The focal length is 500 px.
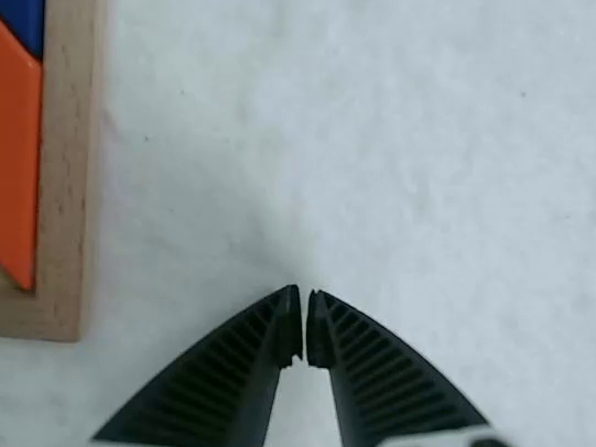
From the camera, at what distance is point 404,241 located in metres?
0.129

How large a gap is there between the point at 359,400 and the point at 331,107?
70 millimetres

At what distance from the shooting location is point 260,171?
4.91 inches

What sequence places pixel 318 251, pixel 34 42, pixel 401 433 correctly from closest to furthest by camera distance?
pixel 401 433 < pixel 34 42 < pixel 318 251

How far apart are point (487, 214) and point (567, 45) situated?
0.047 metres

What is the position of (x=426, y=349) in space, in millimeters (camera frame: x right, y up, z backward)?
(35, -34, -133)

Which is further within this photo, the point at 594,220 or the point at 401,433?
the point at 594,220

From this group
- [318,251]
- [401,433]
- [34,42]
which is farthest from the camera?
[318,251]

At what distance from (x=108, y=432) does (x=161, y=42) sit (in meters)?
0.085

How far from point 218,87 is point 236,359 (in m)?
0.064

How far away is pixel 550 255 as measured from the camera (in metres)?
0.131

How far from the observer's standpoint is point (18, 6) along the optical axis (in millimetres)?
106

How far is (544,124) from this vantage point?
12.6 cm

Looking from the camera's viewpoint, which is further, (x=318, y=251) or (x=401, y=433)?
(x=318, y=251)

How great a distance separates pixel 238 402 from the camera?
9.1cm

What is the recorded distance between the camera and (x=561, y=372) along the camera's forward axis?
0.444ft

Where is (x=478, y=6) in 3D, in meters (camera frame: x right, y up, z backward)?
(0.044, 0.054, -0.121)

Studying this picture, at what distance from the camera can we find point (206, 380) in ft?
0.317

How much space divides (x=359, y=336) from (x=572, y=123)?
0.079 meters

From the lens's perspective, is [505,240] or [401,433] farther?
[505,240]

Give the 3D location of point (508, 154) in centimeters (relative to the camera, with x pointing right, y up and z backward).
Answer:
(5.5, 1.8, -12.7)

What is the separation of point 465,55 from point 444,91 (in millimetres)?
10

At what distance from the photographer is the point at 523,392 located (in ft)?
0.445
